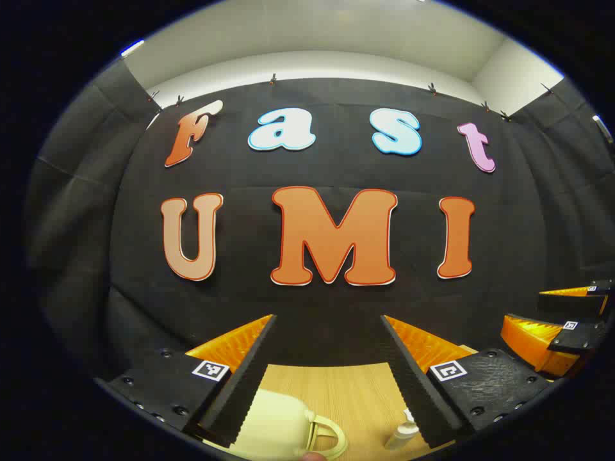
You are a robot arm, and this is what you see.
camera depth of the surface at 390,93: 0.50 meters
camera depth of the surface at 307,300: 0.49 meters
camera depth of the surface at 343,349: 0.48 meters
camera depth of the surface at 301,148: 0.50 meters
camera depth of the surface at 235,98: 0.54 meters
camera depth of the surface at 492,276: 0.42 meters
